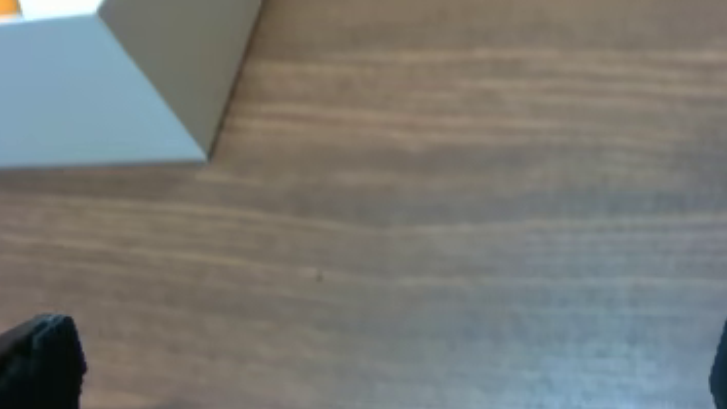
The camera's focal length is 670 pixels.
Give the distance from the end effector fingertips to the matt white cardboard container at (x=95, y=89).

20.8 cm.

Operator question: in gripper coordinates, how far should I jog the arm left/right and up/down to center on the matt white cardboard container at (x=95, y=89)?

11.7 cm to the left and 3.0 cm down.

